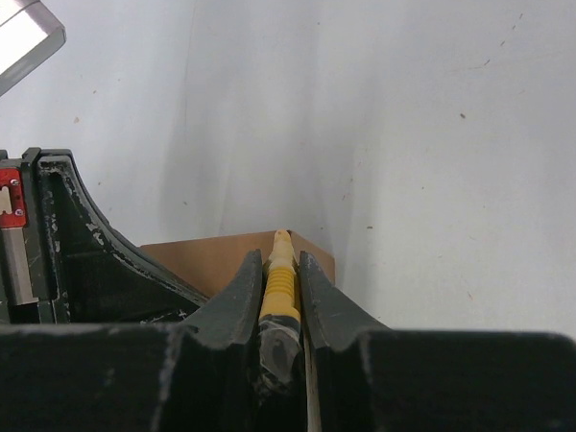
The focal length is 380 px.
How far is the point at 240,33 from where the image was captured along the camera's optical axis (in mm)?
408

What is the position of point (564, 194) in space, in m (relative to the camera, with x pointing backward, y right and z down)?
(-0.256, 0.190, -0.015)

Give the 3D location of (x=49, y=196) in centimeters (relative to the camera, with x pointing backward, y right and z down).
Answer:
(-13.1, -8.4, -0.7)

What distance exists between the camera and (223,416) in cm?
6.0

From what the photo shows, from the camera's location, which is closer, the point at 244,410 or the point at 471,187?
the point at 244,410

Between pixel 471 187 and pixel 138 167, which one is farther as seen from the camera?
pixel 138 167

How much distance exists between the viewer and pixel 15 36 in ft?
0.383

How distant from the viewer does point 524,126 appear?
27.7 centimetres

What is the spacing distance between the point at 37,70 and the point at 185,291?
0.531m

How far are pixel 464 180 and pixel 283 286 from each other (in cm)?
22.7

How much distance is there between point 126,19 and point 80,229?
0.458m

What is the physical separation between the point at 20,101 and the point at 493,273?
63.0 centimetres

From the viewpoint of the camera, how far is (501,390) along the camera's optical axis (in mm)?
31

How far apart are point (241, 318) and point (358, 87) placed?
29.7cm

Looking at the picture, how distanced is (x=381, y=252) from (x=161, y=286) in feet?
0.578

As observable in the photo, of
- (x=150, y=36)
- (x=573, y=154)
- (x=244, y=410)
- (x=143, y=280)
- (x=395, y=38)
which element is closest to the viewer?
(x=244, y=410)

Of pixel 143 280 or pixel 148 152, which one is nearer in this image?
pixel 143 280

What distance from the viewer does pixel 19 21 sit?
0.117m

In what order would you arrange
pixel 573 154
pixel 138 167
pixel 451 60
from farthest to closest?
1. pixel 138 167
2. pixel 451 60
3. pixel 573 154

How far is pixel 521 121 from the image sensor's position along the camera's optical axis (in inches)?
10.96

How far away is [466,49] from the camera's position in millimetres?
309

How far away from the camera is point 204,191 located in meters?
0.370

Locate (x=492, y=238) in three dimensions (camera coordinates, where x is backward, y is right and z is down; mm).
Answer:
(-265, 145, 16)
